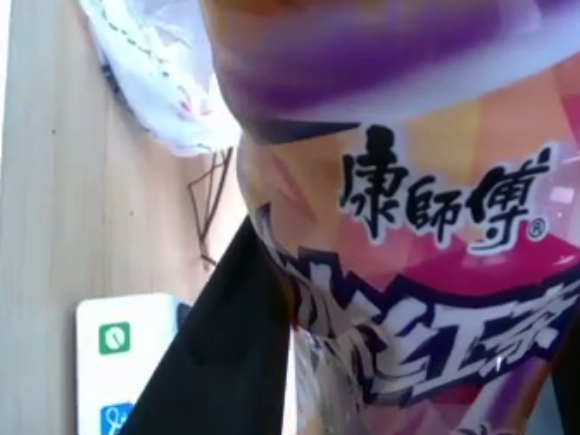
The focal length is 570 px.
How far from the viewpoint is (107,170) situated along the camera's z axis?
459mm

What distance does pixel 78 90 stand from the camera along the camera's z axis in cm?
43.2

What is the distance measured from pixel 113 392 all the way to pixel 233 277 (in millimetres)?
260

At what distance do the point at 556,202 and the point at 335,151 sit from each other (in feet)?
0.091

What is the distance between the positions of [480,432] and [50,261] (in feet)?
0.999

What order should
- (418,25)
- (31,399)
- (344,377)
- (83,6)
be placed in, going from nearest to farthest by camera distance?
(418,25)
(344,377)
(31,399)
(83,6)

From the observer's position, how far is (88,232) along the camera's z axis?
0.404 metres

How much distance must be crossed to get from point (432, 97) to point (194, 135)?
49.9cm

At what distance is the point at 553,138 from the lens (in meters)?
0.061

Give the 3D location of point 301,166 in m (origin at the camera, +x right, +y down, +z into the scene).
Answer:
(0.002, -0.006, 0.071)

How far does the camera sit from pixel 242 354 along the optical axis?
8.4 centimetres

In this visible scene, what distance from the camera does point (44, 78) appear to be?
0.386m

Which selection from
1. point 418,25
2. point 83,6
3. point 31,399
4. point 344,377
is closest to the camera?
point 418,25

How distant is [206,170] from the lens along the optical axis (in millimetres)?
829

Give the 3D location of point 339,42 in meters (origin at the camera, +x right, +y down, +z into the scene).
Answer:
(0.005, -0.018, 0.059)

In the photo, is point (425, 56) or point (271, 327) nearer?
point (425, 56)

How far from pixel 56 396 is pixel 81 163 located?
0.536 ft

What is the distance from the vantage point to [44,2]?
1.325 feet

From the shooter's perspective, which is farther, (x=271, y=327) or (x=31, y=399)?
(x=31, y=399)

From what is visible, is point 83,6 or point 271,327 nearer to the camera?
point 271,327

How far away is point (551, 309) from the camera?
0.249 ft

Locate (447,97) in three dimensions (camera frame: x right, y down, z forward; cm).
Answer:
(1.7, -1.3, 5.9)

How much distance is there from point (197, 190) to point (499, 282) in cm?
71.0
